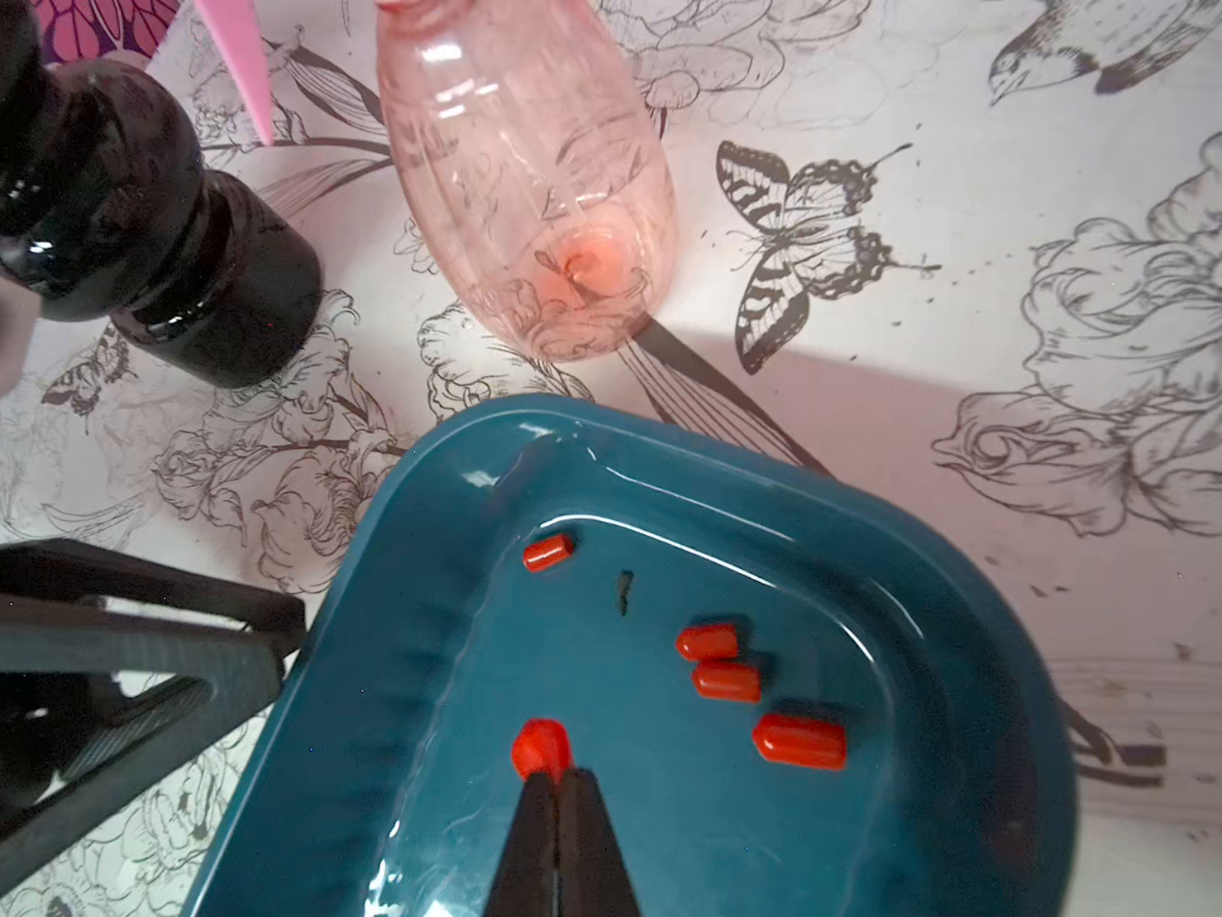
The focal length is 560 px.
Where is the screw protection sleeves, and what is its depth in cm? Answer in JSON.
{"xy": [718, 680], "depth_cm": 16.7}
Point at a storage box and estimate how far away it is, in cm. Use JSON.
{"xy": [766, 859], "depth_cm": 15.7}
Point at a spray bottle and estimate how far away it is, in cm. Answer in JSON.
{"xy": [526, 188], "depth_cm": 15.9}
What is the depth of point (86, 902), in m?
0.245
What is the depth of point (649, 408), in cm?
21.0
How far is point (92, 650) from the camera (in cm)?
11.9
